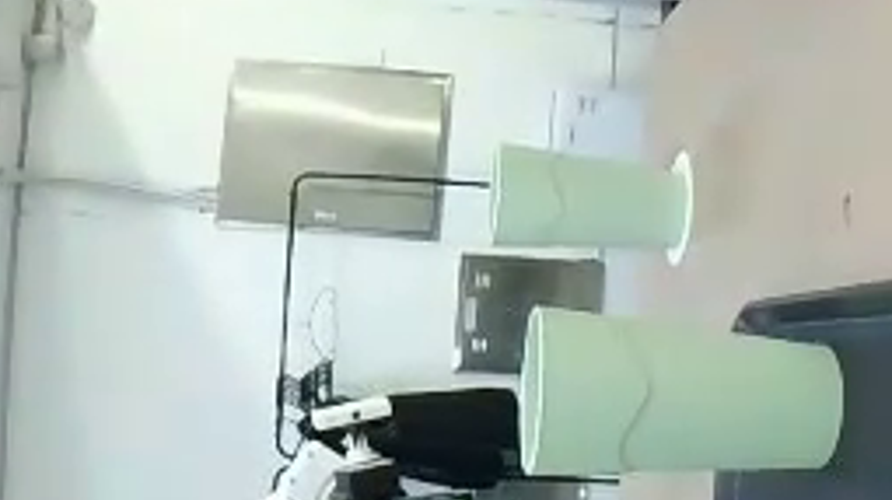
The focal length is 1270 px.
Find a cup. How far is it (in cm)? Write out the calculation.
Pixel: (624, 396)
Edges: (522, 391), (841, 391)
Span in pixels = 841 − 522 = 319 px
True span ≈ 16.4 cm
Depth = focal length × true span / span in pixels = 1270 × 16.4 / 319 = 65.3 cm
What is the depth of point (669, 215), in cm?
101.2
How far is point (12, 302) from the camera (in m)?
4.322
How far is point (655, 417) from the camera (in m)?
0.617
